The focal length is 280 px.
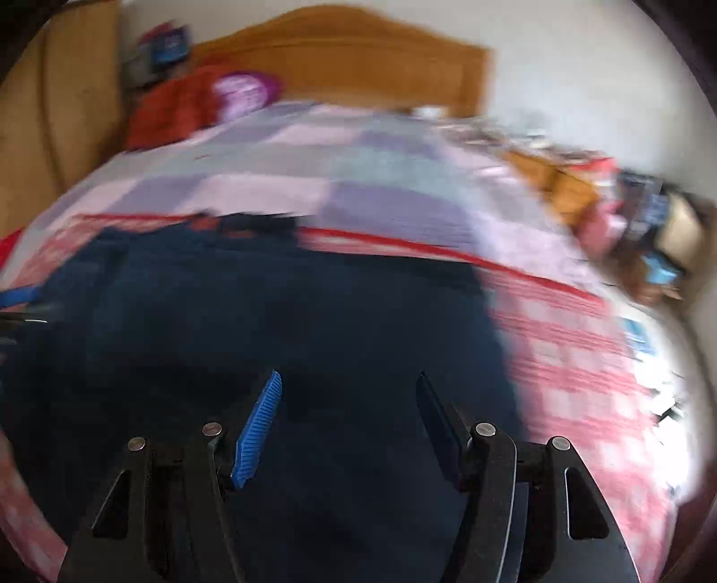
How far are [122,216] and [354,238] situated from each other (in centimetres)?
58.2

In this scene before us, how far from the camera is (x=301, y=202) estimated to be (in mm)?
502

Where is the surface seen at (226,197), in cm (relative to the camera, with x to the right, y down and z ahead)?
(-26.4, -22.2, 51.6)

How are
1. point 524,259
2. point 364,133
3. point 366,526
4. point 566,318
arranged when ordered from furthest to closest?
point 364,133 > point 524,259 > point 566,318 > point 366,526

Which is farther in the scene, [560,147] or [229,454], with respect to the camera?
[560,147]

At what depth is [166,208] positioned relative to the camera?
495 mm

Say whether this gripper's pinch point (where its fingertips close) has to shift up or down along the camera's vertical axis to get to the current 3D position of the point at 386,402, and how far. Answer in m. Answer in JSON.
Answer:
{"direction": "down", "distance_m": 0.045}

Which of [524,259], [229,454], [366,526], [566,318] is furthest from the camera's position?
[524,259]

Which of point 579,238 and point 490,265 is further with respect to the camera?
point 579,238

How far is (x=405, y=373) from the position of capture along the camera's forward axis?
0.232m

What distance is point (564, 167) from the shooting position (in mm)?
1186

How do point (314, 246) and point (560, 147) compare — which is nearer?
point (314, 246)

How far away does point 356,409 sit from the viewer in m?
0.208

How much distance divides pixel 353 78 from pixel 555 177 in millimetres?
1404

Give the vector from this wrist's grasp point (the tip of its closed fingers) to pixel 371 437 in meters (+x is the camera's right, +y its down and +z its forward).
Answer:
(0.015, 0.067, 0.065)

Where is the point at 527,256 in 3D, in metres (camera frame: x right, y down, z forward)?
(0.347, -0.090, 0.459)

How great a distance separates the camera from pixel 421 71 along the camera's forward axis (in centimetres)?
120.5

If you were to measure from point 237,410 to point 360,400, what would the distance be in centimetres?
14.3

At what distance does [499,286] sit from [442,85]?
1.609 metres

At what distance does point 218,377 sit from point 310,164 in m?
0.614

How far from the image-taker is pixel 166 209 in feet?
1.617

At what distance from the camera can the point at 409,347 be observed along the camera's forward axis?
25.0 cm

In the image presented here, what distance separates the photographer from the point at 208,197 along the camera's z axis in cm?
52.0

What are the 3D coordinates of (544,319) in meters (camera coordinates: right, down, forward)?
(0.289, 0.026, 0.339)

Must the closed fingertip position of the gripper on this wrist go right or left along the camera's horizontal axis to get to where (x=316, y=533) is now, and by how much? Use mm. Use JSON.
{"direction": "left", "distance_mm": 25}

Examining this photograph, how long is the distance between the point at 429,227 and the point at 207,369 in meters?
0.420

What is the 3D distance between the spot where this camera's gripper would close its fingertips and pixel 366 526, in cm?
12.3
